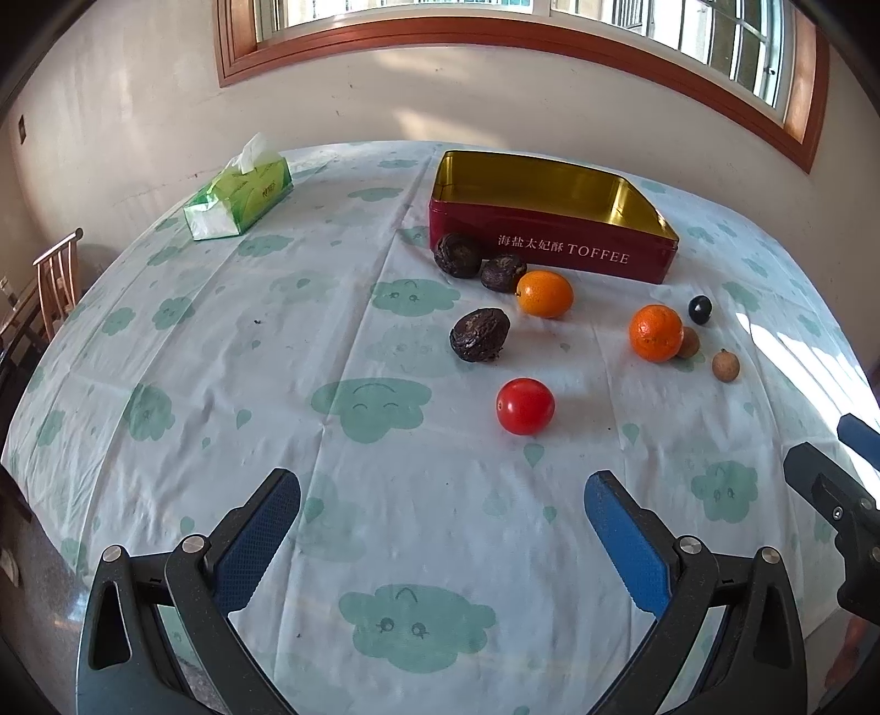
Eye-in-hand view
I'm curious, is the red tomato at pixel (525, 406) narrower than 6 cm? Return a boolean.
true

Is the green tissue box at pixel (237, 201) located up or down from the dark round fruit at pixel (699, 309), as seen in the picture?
up

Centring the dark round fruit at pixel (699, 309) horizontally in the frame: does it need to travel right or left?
left

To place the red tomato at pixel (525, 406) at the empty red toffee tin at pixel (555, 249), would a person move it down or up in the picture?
up

